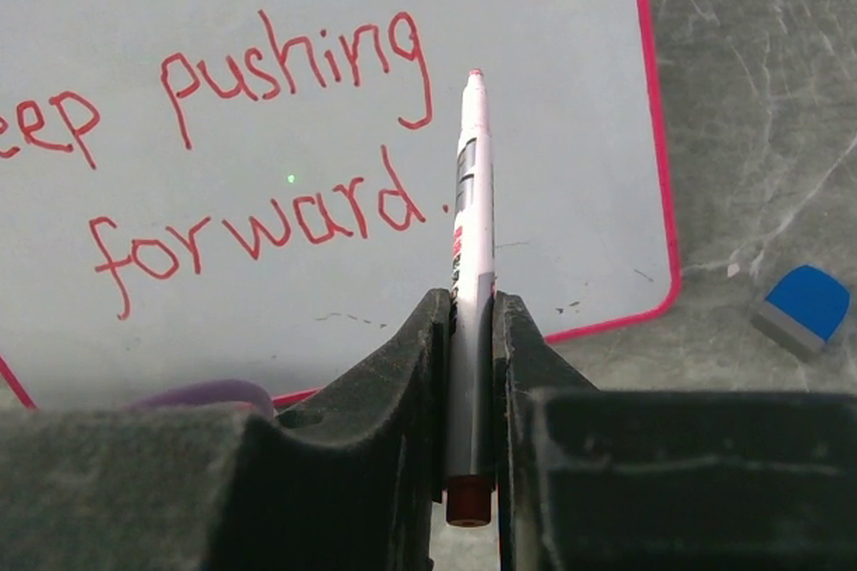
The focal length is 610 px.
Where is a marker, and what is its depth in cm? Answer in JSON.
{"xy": [467, 410], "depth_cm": 11.4}
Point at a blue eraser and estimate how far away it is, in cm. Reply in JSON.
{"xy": [802, 310], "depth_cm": 38.0}
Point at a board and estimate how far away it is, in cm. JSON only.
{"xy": [183, 62], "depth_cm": 30.4}
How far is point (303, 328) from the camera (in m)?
0.374
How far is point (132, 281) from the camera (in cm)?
35.0
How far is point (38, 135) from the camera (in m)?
0.312
